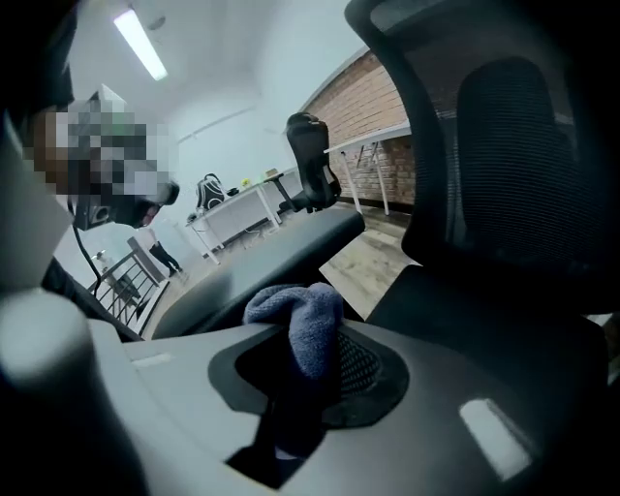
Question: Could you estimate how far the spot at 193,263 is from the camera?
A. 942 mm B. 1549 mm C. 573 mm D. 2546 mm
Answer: D.

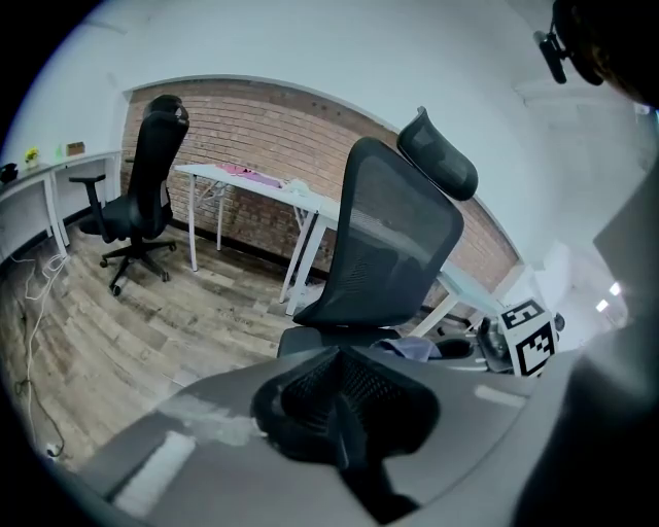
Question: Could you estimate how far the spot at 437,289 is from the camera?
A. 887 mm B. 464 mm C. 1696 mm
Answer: C.

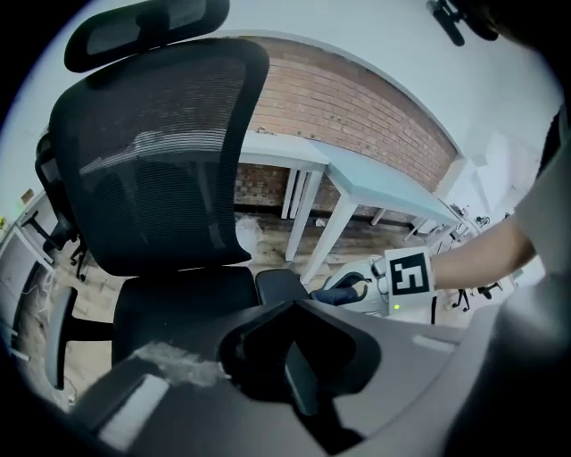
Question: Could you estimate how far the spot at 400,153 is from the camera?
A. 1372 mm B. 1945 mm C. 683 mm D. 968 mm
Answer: D.

